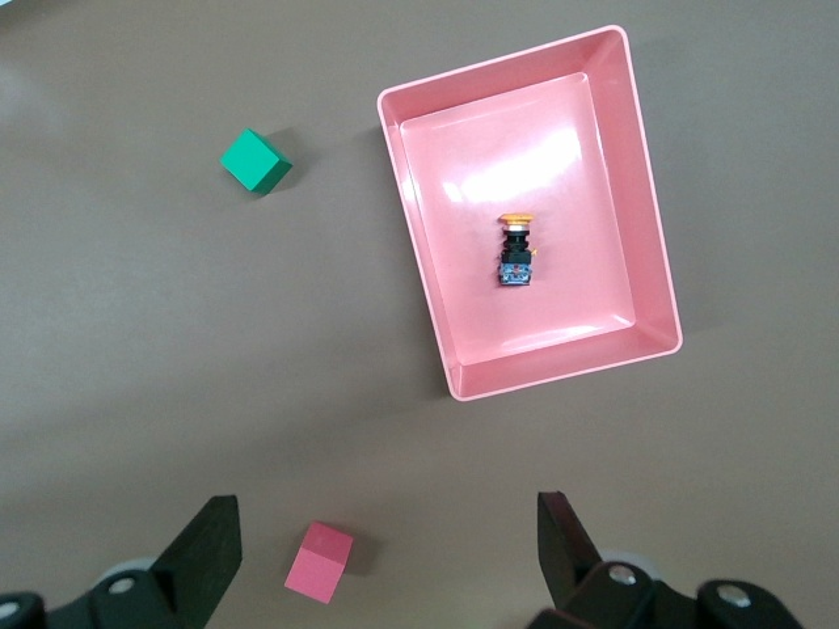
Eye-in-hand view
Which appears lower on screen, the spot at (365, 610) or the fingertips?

The spot at (365, 610).

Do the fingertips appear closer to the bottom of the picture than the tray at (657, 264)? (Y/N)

Y.

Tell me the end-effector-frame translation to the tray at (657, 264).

Right: 25.5cm / up: 7.2cm / forward: 36.2cm.

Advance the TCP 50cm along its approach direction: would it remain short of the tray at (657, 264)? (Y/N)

N.

